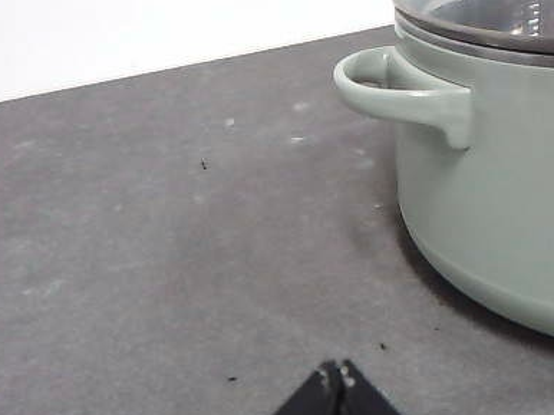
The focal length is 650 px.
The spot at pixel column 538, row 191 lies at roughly 23.5 cm from the camera.
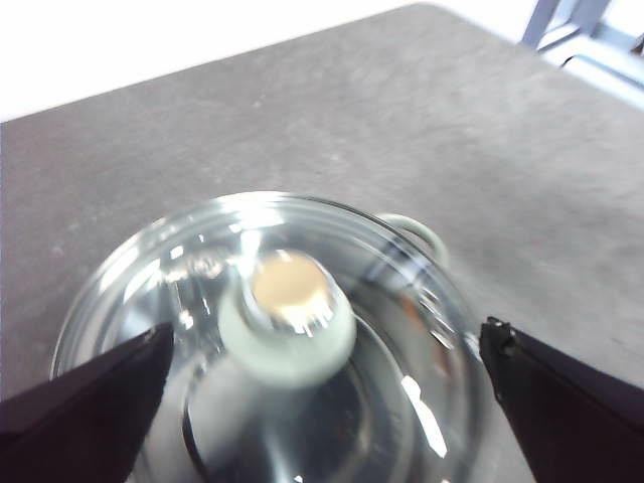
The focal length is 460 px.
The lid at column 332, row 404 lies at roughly 35.4 cm from the camera.
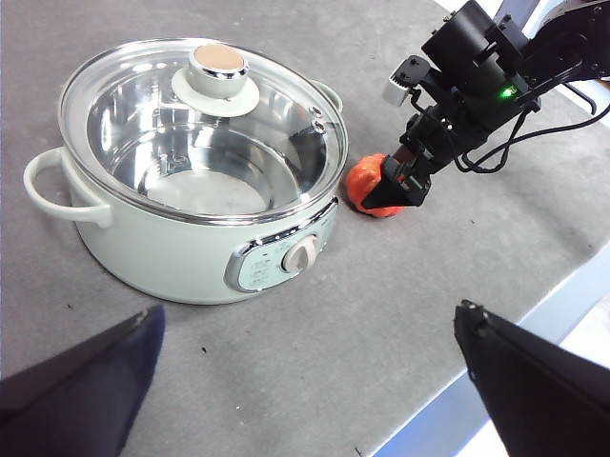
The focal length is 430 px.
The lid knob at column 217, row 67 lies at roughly 33.1 cm from the camera.
